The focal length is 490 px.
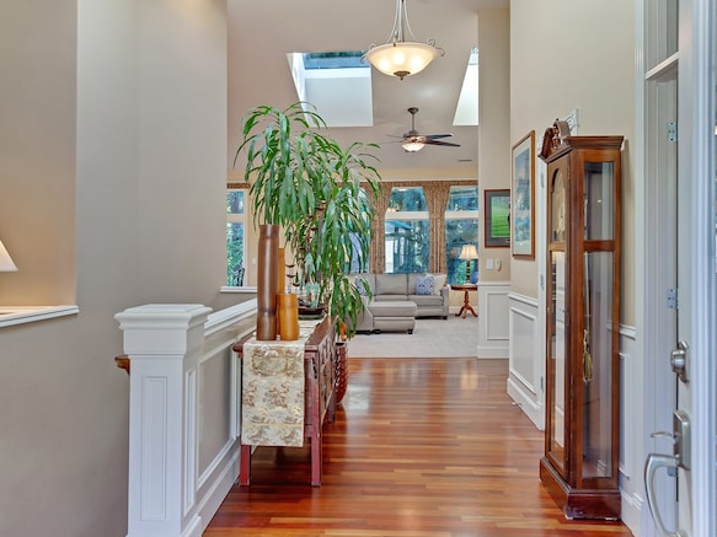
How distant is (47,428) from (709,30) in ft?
10.5

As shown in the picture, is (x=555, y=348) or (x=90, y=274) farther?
(x=90, y=274)

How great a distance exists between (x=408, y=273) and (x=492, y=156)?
208 inches

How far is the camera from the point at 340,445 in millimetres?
3103

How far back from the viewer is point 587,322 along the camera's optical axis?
2.29 meters

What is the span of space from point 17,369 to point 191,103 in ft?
9.14

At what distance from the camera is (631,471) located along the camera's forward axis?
2.12 meters

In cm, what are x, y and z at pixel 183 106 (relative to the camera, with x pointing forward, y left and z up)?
(433, 152, 141)

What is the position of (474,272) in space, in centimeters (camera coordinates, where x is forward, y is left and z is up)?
(1128, -265, -9)

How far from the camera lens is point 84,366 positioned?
121 inches

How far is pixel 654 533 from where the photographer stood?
6.60ft

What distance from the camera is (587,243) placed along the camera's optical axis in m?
2.25

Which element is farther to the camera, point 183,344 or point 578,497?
point 578,497

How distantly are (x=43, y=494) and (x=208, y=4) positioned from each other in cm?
417

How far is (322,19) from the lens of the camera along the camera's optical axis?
572cm

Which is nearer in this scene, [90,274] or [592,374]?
[592,374]

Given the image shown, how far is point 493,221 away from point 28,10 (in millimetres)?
4906

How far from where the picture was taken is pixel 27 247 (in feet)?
9.99

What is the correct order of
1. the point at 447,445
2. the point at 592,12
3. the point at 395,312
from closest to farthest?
the point at 592,12, the point at 447,445, the point at 395,312

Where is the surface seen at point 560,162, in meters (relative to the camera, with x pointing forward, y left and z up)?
(2.42, -0.99, 0.52)

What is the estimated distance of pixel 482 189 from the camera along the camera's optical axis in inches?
238

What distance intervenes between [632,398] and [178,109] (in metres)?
3.96

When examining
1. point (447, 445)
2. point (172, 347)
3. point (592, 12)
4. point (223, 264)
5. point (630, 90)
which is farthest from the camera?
point (223, 264)
